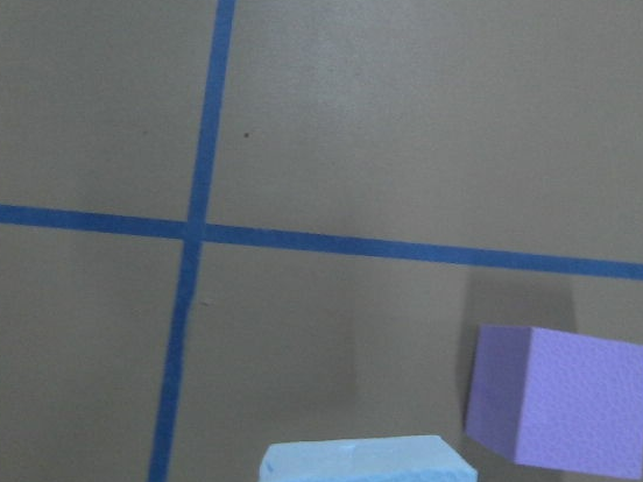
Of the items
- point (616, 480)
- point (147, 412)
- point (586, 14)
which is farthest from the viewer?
point (586, 14)

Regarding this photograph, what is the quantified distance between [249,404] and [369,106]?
18.0cm

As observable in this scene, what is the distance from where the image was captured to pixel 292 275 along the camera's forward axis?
0.973 ft

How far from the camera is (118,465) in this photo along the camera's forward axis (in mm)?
276

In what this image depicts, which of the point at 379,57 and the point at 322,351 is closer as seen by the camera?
the point at 322,351

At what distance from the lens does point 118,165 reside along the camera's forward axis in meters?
0.29

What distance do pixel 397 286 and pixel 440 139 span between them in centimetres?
9.1

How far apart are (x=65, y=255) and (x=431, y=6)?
0.834ft

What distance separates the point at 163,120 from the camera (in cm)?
29.7

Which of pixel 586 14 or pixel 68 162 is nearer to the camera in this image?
pixel 68 162

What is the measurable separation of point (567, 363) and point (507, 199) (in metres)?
0.11

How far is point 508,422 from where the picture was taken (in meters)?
0.25

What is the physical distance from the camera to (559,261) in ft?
1.04

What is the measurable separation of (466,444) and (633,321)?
0.405 ft

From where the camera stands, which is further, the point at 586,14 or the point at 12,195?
the point at 586,14

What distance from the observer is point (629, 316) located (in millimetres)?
318

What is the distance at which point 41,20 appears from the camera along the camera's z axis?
294mm

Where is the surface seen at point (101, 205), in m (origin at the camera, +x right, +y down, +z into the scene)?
(-0.118, -0.019, 0.288)

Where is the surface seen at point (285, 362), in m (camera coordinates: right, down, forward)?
(-0.019, 0.066, 0.291)

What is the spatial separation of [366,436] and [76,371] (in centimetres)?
15.6

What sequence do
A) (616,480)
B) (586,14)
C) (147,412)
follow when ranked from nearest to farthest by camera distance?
(147,412)
(616,480)
(586,14)

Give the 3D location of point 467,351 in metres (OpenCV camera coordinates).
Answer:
(0.082, 0.062, 0.303)

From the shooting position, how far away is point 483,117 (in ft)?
1.05
